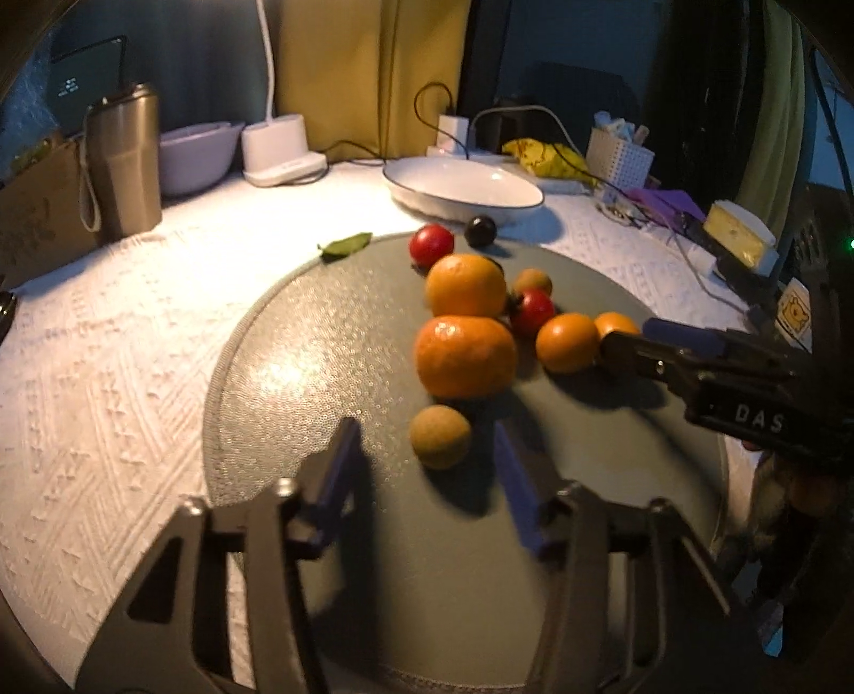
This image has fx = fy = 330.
| the small yellow fruit seen at (440, 432) observed depth (cm) | 11.4 |
| grip width for the orange seen at (464, 355) (cm) | 4.1 |
| point-to-point distance the white basket seen at (615, 160)–the orange seen at (464, 355) (cm) | 53.9 |
| the small yellow fruit seen at (440, 432) width (cm) | 2.3 |
| measured distance the small yellow fruit seen at (440, 432) to the white bowl seen at (449, 189) (cm) | 32.1 |
| the white basket seen at (615, 160) camera distance (cm) | 42.4 |
| the orange seen at (464, 355) compared to the white bowl seen at (449, 189), nearer | orange |
